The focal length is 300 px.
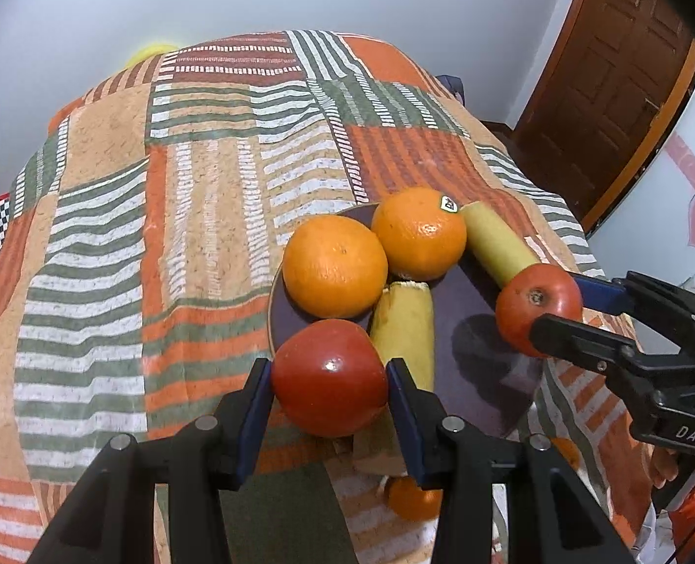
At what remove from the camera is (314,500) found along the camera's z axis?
0.132 metres

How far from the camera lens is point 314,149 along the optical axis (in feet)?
0.872

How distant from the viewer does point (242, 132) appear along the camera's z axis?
0.926 ft

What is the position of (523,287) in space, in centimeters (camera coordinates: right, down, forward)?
(8.7, 0.2, 13.1)

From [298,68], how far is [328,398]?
425 mm

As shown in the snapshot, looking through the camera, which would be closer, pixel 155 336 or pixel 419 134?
pixel 155 336

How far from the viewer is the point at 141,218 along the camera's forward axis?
0.215m

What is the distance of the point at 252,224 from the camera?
0.232 metres

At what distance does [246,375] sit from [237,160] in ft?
0.686

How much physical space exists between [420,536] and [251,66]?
1.707 feet

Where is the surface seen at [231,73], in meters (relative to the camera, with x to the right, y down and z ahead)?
(-0.148, -0.277, 0.305)

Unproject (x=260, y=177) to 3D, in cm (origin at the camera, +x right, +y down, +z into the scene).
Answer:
(-8.1, -9.9, 26.4)

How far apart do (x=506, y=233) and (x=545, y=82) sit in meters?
2.033

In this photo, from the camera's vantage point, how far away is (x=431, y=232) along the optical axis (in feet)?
0.599

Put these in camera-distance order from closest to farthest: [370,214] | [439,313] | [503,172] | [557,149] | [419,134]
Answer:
1. [439,313]
2. [370,214]
3. [419,134]
4. [503,172]
5. [557,149]

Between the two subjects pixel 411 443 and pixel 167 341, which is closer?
pixel 411 443

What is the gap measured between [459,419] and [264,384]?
0.217 feet

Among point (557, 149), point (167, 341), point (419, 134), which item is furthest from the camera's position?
point (557, 149)

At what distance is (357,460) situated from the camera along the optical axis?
120 mm

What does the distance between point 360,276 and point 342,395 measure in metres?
0.082

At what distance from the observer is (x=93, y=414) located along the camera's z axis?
5.05 inches

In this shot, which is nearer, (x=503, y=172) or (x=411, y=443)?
(x=411, y=443)

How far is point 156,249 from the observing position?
202 millimetres
